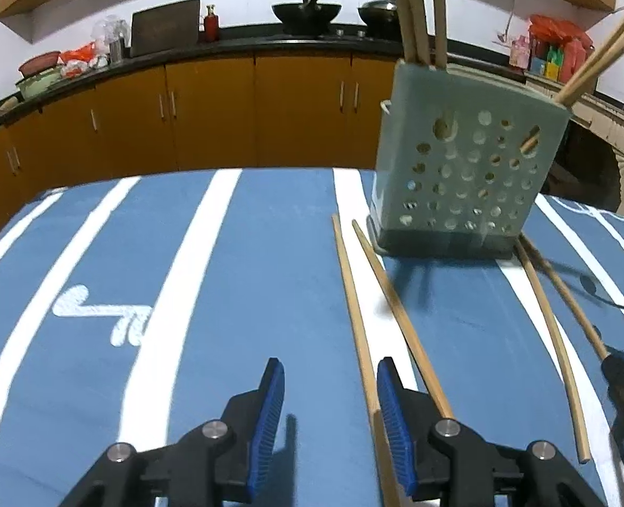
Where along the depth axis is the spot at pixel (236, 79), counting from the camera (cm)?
116.6 cm.
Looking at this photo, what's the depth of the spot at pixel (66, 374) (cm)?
15.1 cm.
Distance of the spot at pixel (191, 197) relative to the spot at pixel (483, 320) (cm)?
28.4 cm.
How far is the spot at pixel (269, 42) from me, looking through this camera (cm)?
108.2 cm.
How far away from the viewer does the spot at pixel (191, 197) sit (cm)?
31.4 cm.
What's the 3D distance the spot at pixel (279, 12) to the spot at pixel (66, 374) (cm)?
156.4 cm.
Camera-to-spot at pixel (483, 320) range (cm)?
19.4 cm.
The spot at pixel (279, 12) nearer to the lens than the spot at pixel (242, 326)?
No.
